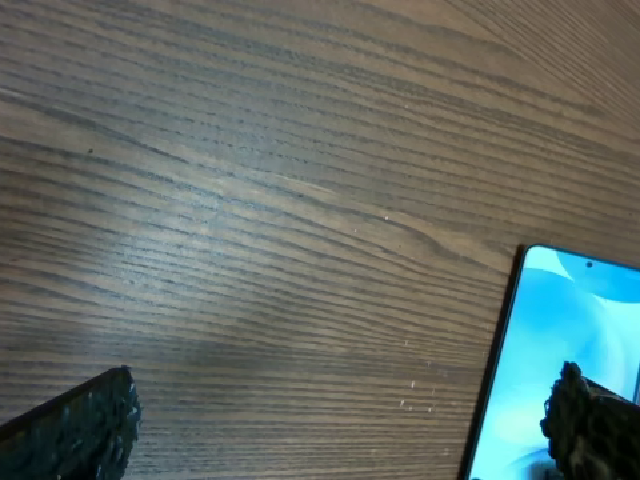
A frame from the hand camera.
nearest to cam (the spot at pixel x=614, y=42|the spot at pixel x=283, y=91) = The spot at pixel x=283, y=91
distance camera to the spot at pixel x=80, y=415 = 79 millimetres
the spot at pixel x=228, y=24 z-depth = 178 millimetres
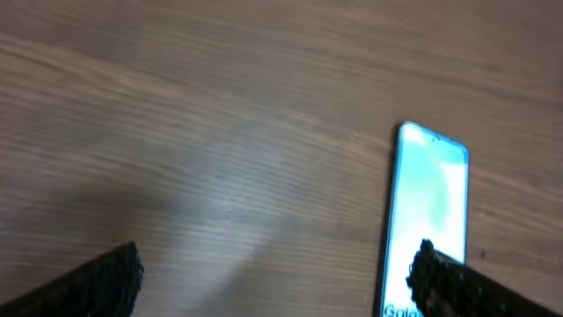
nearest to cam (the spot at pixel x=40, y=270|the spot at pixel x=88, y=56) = The spot at pixel x=40, y=270
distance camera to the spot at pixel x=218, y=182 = 174 millimetres
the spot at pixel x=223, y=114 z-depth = 184 millimetres
